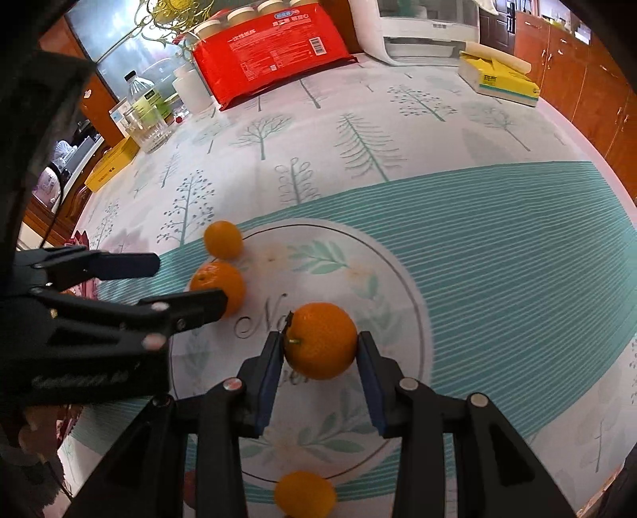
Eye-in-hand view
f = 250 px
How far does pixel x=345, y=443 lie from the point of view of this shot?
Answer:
About 12.1 cm from the camera.
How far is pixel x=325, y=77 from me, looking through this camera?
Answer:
Its depth is about 34.6 cm.
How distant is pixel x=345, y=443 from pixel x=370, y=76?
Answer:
approx 50.0 cm
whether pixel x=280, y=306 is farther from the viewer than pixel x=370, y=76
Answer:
No.
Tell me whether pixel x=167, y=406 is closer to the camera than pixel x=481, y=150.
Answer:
Yes.
